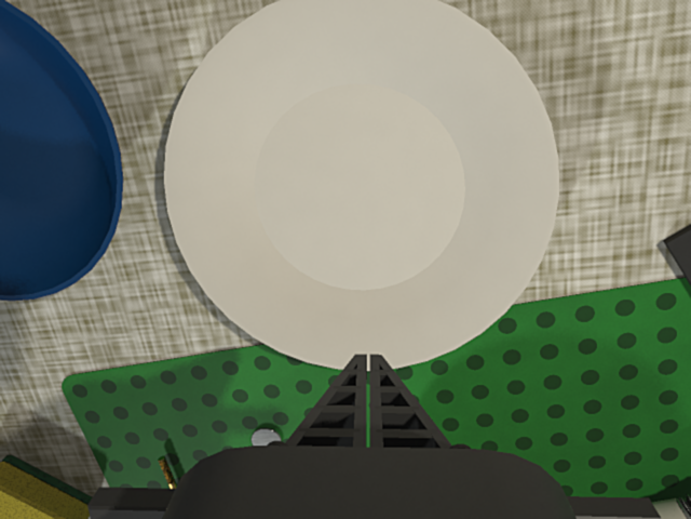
The coin at [265, 436] is at a depth of 0.341 m.
From where the picture was taken, the bolt at [167, 473] is about 0.354 m away.
Seen from the camera, the spot at pixel [76, 398] lies at a depth of 0.346 m.
Between the spot at pixel [361, 158] and the spot at pixel [51, 469], the one lying at greater depth is the spot at pixel [51, 469].
